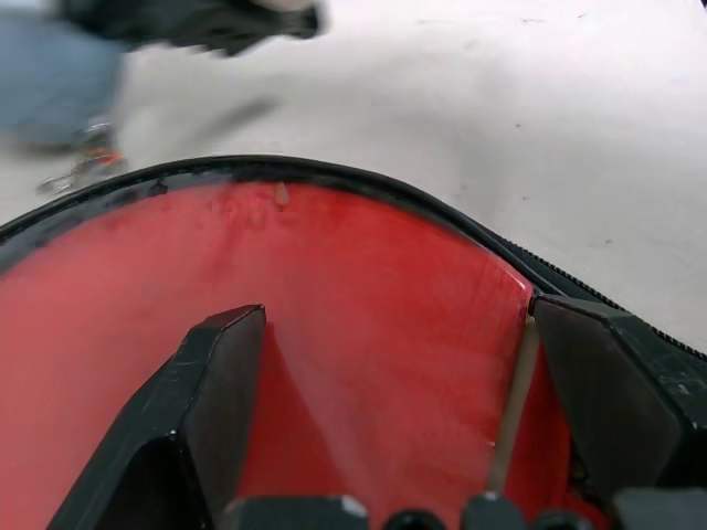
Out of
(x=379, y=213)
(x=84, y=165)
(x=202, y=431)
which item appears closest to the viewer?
(x=202, y=431)

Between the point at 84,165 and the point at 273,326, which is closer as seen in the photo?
the point at 273,326

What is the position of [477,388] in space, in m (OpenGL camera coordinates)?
(0.028, -0.027, -0.097)

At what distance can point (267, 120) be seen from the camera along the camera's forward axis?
197 millimetres

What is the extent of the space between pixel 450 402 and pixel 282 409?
0.037 meters

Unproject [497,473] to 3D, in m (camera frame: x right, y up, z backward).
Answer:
(0.029, -0.042, -0.088)

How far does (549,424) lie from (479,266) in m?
0.040

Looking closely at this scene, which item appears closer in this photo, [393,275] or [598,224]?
[393,275]

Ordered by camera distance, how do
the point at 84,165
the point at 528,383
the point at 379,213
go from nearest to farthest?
the point at 528,383, the point at 379,213, the point at 84,165

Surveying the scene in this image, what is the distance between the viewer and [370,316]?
0.357 feet

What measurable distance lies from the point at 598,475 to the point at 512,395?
23 mm

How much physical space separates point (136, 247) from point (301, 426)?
7.3cm

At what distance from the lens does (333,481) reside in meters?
0.090

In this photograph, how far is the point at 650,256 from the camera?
139mm

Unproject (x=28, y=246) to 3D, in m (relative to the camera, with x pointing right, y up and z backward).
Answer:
(-0.097, 0.006, -0.128)

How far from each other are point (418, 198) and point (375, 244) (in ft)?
0.067

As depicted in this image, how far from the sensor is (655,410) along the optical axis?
2.46 inches

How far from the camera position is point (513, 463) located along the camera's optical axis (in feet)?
0.291

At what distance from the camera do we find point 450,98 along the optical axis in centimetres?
20.2

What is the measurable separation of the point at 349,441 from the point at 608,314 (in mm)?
58

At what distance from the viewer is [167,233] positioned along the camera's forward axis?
0.129m

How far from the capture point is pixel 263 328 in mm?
107

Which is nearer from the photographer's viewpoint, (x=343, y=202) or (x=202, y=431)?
(x=202, y=431)
